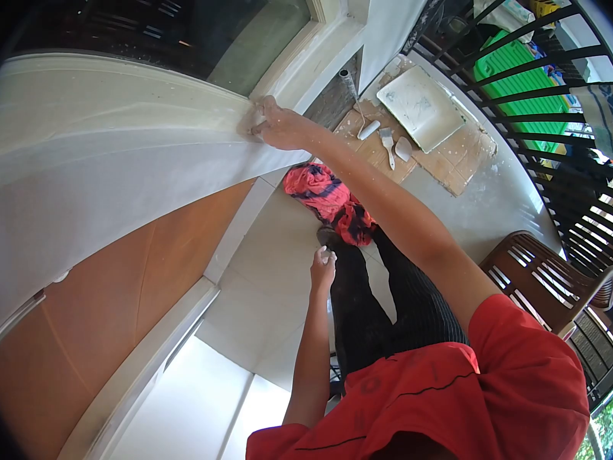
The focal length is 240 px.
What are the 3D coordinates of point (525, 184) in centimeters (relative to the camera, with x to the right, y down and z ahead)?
(128.9, -29.7, 92.1)

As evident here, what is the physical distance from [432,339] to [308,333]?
0.27m

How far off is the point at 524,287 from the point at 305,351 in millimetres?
1036

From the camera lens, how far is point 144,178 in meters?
0.16

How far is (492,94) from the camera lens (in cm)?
71.7

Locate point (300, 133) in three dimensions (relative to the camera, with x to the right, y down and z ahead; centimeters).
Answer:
(-0.9, -12.5, 28.9)

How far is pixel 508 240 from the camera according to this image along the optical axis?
0.99 meters

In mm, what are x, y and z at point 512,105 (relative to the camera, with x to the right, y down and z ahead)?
(986, -631, 687)

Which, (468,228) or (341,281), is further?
(468,228)

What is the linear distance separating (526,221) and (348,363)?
1.38m

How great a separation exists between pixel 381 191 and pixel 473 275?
15.0 cm

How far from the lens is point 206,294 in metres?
1.31

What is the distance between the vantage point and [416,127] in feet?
2.95

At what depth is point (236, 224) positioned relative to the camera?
1206 millimetres

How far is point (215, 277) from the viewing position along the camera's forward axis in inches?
54.02

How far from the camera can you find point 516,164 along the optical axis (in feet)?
2.73

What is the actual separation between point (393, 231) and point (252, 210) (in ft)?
3.16

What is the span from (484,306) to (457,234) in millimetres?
1097

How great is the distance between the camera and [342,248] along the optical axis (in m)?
1.09
